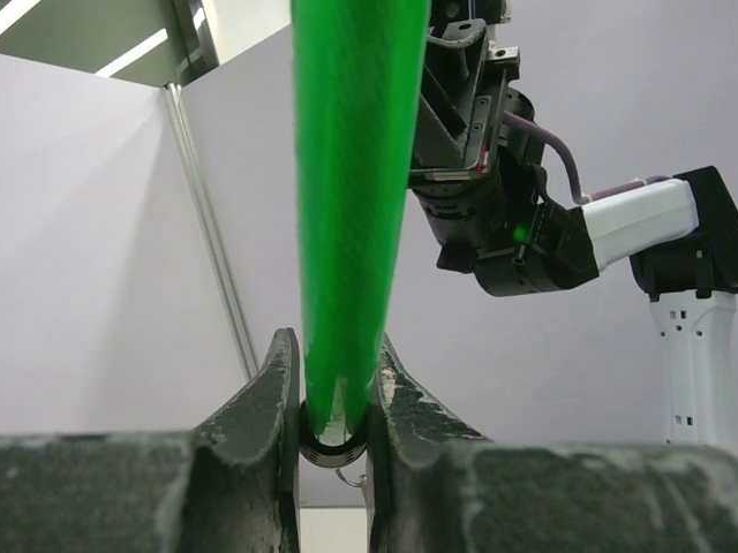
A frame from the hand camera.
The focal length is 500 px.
### Give the depth of the surface at (310, 514) relative to the camera. (in cm) Digits only.
96.4

### dist the surface at (181, 213) to the surface at (650, 508)? (in cm) Digits only.
105.6

### Give me the range from the camera to the surface at (657, 421). (in cm) Digits only.
79.6

### I need to know: is the surface at (650, 508) nearer the camera than the surface at (393, 29) is? Return a boolean.
True

### Find the depth of the surface at (181, 213). (in cm) Digits only.
99.9

### What's the distance between the surface at (393, 29) and the surface at (634, 400)? (in cm) Digits only.
88.8

### Estimate depth: the surface at (634, 400). (in cm) Digits only.
80.5

### What's the distance from my viewpoint to the surface at (676, 142)? (in cm) Digits only.
72.6

